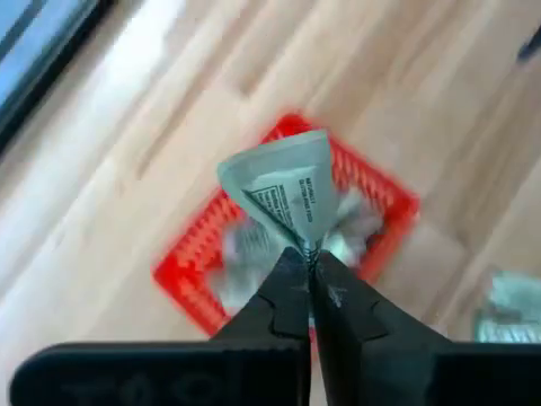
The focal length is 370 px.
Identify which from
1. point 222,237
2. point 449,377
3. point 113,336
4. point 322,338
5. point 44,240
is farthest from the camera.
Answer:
point 44,240

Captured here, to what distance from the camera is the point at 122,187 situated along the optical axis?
0.330 meters

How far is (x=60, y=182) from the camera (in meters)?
0.346

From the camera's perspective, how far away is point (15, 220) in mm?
347

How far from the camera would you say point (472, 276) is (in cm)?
25.5

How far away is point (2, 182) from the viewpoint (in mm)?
359

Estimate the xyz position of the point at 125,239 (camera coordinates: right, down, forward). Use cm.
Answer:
(-12.6, 3.2, 31.9)

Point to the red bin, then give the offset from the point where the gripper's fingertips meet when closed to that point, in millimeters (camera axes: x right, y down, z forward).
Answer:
(177, 274), offset (-76, 29, 141)

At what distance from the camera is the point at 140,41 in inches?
14.11

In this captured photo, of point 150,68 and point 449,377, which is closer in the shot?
point 449,377

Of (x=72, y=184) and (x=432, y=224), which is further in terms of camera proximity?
(x=72, y=184)

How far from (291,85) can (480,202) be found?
178 mm

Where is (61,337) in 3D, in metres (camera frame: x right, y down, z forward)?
(-0.180, 0.116, 0.314)

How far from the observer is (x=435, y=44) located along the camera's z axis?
29.5 cm

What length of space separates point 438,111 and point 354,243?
0.439ft

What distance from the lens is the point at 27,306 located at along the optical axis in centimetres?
32.7

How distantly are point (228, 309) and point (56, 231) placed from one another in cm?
19.1

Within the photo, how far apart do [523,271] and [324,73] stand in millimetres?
215
